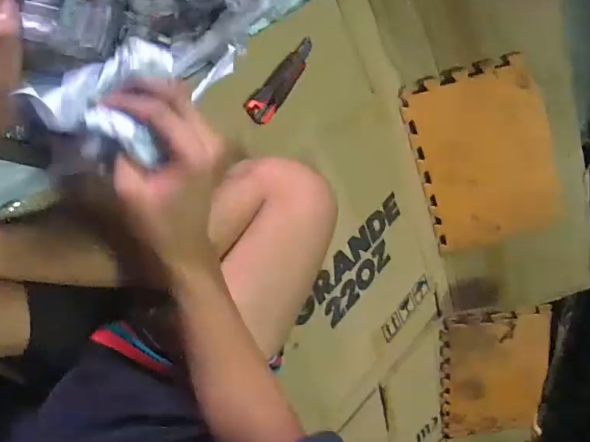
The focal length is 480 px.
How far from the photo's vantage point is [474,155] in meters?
0.940

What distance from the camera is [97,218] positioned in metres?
0.480

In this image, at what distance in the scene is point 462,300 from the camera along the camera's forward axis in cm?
111.0

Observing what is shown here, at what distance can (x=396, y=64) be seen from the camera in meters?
0.839

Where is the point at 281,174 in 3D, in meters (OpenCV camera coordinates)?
(-0.015, -0.052, 0.544)

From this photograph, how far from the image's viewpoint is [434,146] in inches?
36.71

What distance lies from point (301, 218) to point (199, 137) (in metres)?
0.236

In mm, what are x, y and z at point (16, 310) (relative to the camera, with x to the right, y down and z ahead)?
(-248, 86, 379)

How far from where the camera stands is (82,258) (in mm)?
441

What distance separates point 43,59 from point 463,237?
3.052 ft

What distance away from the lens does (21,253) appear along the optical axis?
405 millimetres

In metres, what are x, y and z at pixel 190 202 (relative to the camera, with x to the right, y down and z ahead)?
(-0.073, -0.013, 0.330)

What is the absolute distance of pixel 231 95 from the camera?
61.2 cm

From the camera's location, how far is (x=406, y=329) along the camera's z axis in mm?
1002
